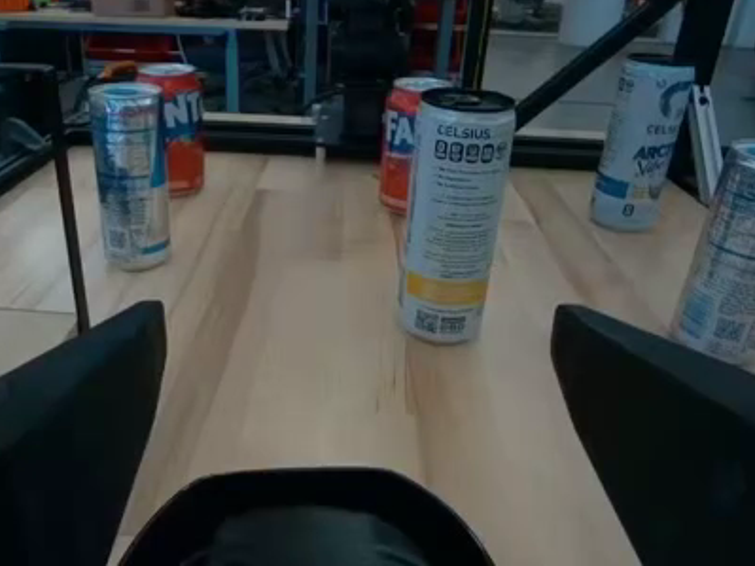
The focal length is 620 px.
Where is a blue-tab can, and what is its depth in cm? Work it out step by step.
Location: (123, 103)
Edges: (124, 84), (138, 269)
Apparent size = sqrt((138 - 124)**2 + (269 - 84)**2) = 186 px
Actual size ~ 14.1 cm
Depth = focal length * actual size / apparent size = 620 * 14.1 / 186 = 47.0 cm
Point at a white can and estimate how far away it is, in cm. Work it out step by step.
Location: (653, 82)
Edges: (618, 228), (663, 58)
Apparent size = sqrt((663 - 618)**2 + (228 - 58)**2) = 176 px
Actual size ~ 15.5 cm
Depth = focal length * actual size / apparent size = 620 * 15.5 / 176 = 54.6 cm
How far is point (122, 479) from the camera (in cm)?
8.4
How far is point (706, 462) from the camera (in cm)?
7.4
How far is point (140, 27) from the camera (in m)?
2.52
